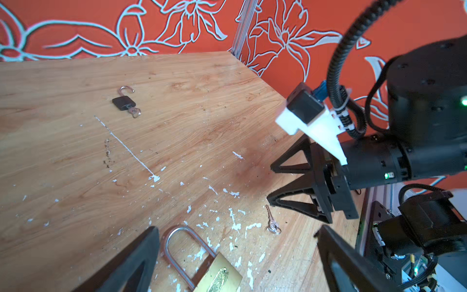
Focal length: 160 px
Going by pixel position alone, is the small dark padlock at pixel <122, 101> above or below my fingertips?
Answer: above
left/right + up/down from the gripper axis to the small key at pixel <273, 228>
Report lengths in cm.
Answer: right: 6.8 centimeters, down: 18.0 centimeters
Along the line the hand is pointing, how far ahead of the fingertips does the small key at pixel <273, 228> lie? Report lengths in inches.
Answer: about 5.4 inches
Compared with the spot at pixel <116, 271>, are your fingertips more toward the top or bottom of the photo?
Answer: top
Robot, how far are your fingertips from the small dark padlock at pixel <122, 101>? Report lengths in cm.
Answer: about 37.1 centimeters
